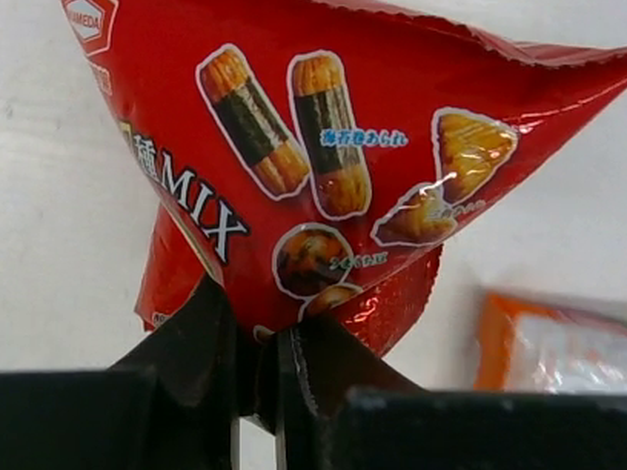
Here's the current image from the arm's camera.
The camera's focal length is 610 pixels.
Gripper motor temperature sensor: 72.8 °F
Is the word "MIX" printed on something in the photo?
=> Yes, "MIX" is printed in large letters on the packaging.
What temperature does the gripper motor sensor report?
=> 72.8 °F
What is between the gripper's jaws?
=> A crumpled red snack packet is held between the black jaws.
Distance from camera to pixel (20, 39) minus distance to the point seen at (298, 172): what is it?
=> 88mm.
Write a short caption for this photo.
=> A black gripper pinches a shiny red bag of Japanese snacks above a white surface.
